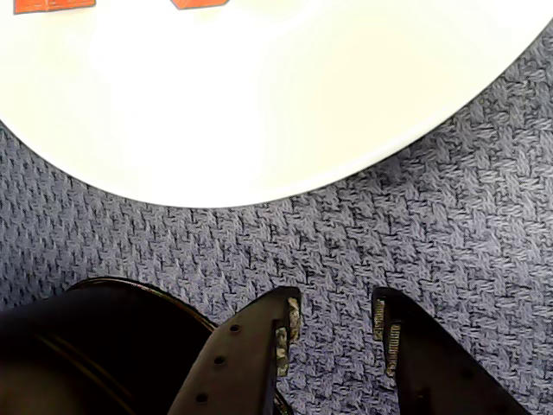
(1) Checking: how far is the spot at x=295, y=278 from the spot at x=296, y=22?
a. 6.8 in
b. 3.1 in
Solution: b
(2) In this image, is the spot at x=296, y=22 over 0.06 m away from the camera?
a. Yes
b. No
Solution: a
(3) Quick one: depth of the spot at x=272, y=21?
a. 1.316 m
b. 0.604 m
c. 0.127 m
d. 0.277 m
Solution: c
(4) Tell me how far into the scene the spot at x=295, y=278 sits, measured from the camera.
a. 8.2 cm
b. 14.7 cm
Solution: b
